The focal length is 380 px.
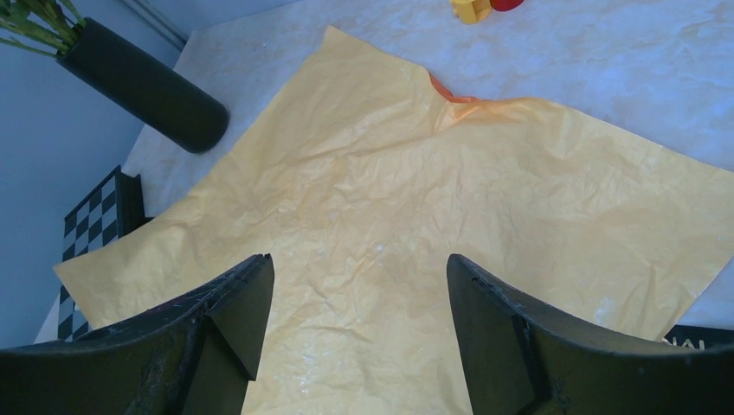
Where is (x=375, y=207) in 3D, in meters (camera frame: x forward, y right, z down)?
(0.401, 0.009, -0.002)

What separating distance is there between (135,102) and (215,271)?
0.264 m

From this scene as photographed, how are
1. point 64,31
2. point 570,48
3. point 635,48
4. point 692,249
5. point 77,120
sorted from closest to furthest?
point 692,249, point 635,48, point 570,48, point 64,31, point 77,120

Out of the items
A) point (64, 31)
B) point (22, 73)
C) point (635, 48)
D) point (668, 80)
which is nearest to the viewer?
point (668, 80)

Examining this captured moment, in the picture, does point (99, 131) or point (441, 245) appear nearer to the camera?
point (441, 245)

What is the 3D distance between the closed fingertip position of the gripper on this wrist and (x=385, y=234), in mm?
235

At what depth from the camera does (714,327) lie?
0.241 metres

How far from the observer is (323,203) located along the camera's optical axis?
43.9 centimetres

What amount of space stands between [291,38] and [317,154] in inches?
10.53

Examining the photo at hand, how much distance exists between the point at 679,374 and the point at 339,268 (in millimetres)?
360

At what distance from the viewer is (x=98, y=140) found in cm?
74.0

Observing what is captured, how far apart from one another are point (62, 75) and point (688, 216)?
94.0 cm

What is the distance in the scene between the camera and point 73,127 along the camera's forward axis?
0.706 m

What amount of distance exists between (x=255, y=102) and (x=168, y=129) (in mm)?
137

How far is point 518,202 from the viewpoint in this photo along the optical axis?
32.9 centimetres

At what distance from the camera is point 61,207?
27.55 inches

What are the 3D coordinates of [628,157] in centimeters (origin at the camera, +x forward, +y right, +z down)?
(29.9, 21.1, -4.2)

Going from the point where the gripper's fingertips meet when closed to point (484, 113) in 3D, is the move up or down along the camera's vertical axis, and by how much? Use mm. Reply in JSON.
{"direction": "up", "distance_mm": 113}

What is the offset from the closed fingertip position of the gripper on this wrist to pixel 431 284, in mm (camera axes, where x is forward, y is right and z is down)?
(192, 62, 48)

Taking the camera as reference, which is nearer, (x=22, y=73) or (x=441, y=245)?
(x=441, y=245)

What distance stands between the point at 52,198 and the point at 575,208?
84.8 centimetres

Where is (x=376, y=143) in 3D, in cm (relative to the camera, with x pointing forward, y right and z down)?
(43.4, 1.1, -7.8)

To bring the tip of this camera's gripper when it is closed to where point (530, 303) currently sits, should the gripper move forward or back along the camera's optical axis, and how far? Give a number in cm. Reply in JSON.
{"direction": "back", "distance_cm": 5.6}

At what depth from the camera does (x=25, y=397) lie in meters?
0.045

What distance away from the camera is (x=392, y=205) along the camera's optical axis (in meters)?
0.392

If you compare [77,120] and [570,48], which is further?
[77,120]

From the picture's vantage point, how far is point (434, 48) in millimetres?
456
